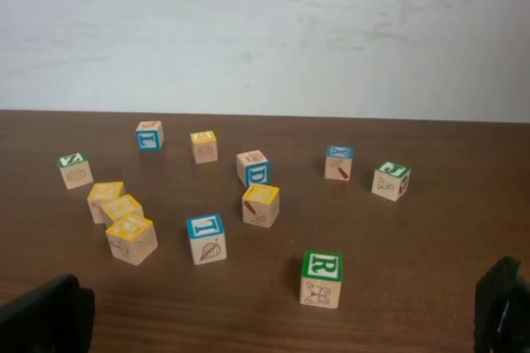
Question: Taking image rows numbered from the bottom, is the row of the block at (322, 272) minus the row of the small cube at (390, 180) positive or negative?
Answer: negative

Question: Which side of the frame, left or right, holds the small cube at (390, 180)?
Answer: right

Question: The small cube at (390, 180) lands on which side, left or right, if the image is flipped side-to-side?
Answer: left

